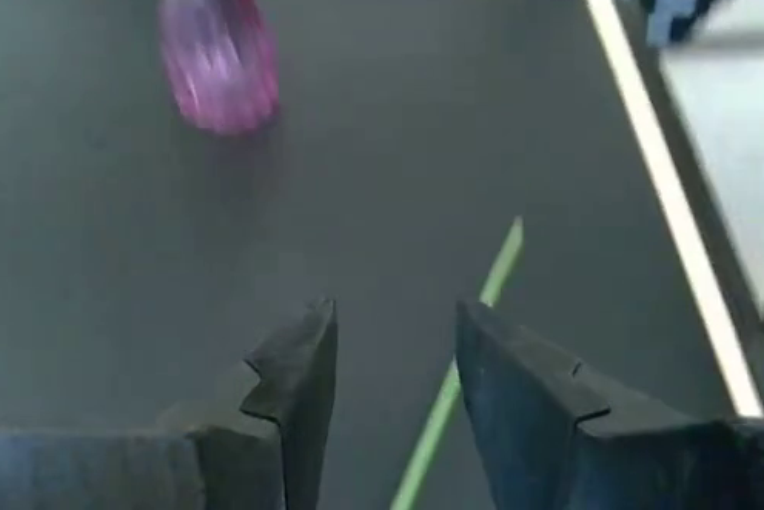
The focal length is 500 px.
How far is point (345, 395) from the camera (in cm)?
26.0
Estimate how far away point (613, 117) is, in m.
0.338
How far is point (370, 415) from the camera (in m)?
0.258
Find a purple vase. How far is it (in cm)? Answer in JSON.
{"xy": [217, 46], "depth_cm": 27.8}
